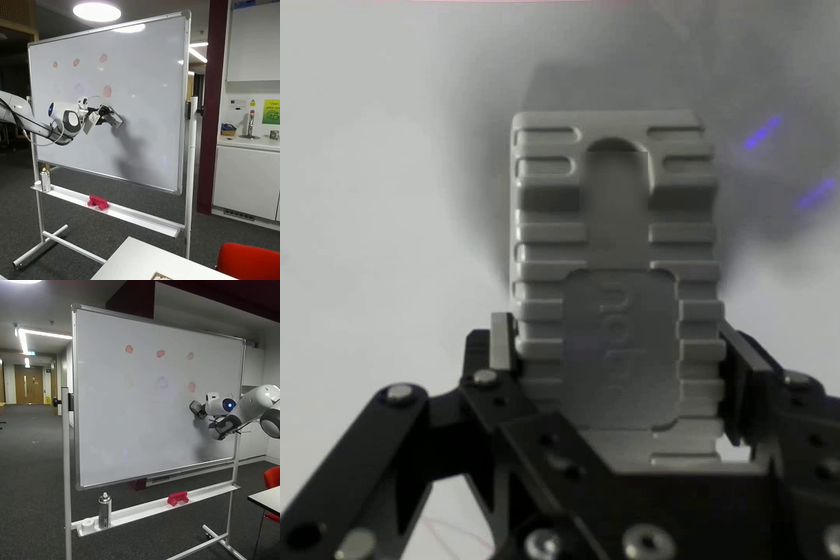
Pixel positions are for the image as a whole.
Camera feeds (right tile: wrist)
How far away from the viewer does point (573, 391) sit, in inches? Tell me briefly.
From the lens, point (573, 391) is about 5 inches away.
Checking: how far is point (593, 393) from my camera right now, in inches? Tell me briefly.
From where the picture was taken, point (593, 393) is about 5 inches away.
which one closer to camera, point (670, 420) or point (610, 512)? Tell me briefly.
Between point (670, 420) and point (610, 512), the lens is nearest to point (610, 512).
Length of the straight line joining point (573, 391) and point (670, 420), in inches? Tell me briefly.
The distance separating point (573, 391) and point (670, 420) is roughly 1 inch.
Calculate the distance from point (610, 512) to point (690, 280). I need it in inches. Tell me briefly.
The distance separating point (610, 512) and point (690, 280) is roughly 3 inches.
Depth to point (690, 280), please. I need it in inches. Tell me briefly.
The camera sees point (690, 280) at a depth of 6 inches.
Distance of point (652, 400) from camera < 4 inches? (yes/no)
No
